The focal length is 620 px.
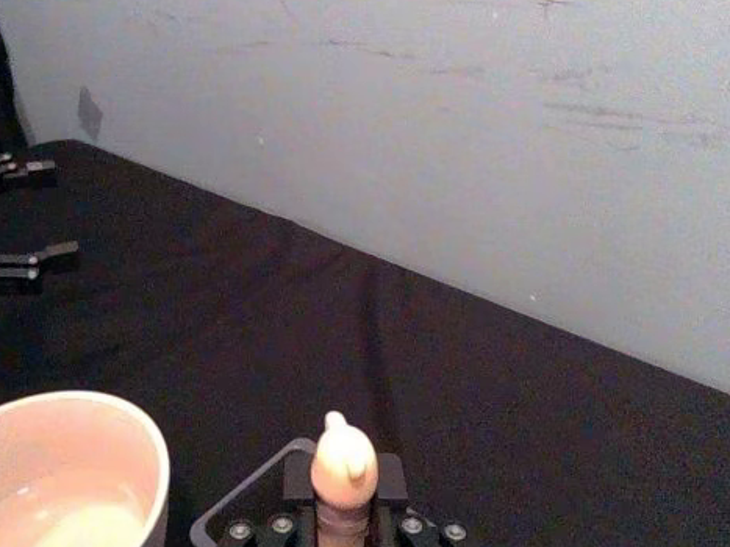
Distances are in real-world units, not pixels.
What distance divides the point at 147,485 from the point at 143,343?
175 mm

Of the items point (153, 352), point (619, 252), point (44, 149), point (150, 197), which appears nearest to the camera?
point (619, 252)

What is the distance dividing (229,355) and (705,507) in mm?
301

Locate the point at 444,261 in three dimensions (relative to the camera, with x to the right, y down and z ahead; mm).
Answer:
(64, -9, 512)

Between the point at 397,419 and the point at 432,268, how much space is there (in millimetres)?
172

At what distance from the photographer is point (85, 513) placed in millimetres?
312

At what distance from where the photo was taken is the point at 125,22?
644mm

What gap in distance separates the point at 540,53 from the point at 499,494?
262mm

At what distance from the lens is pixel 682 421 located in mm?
381

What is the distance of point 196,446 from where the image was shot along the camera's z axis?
1.208 feet

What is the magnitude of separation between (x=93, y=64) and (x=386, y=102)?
1.461ft

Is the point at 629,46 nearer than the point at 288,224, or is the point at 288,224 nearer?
the point at 629,46

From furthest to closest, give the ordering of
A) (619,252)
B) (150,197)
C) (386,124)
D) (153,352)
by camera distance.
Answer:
(150,197)
(386,124)
(153,352)
(619,252)

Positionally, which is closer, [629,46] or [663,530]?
[663,530]

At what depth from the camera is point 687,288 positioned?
0.397 meters

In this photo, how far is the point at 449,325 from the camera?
462 millimetres

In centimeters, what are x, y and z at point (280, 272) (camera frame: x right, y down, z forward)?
(-7.3, -0.1, 52.7)

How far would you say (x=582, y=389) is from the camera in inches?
15.93

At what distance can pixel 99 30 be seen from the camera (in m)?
0.681

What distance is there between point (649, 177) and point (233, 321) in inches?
11.83

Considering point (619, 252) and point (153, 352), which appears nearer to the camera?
point (619, 252)

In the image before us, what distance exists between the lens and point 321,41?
490mm

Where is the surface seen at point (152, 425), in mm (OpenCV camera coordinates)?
(-103, 74, 289)
